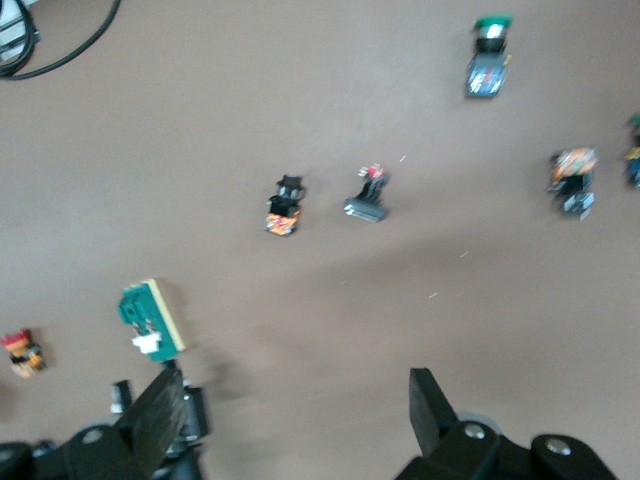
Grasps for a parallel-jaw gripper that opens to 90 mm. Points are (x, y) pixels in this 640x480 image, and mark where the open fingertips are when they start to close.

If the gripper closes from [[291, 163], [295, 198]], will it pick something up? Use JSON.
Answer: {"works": false, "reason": "finger_hits_object"}

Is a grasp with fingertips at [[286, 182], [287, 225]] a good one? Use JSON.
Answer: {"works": false, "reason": "too_narrow"}

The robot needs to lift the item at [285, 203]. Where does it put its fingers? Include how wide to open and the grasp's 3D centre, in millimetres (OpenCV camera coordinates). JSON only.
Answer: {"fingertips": [[266, 200], [308, 208]], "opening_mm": 58, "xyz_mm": [-47, -49, 512]}

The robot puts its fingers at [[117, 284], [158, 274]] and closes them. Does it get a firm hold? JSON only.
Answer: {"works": false, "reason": "slips"}

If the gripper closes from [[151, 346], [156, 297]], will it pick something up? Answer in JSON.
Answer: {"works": false, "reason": "too_narrow"}

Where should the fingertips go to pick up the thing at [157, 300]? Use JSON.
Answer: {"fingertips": [[130, 327], [177, 317]]}

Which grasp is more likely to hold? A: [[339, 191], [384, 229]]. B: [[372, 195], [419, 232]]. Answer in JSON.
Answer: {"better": "A", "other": "finger_hits_object"}

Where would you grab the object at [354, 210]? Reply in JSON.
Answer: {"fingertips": [[336, 198], [396, 199]]}

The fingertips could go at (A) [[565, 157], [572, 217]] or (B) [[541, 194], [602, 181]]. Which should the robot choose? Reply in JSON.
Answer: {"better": "B", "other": "too_narrow"}

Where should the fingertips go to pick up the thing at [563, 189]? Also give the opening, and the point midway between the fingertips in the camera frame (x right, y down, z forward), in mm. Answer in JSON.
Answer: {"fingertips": [[544, 190], [598, 180]], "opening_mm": 58, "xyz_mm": [290, -66, 448]}

